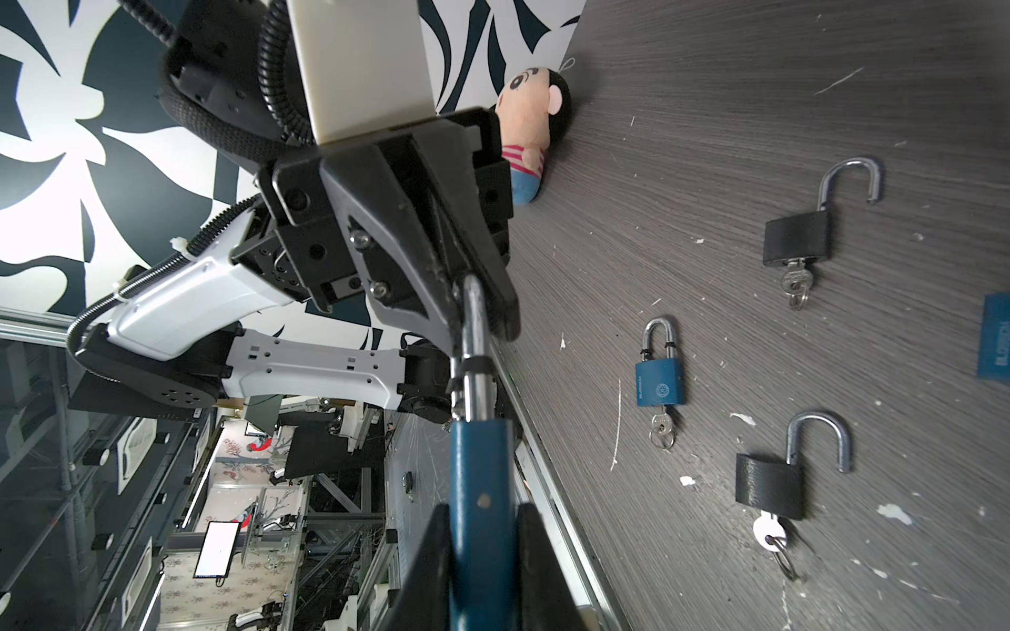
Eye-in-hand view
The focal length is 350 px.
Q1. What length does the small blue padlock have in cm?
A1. 7.4 cm.

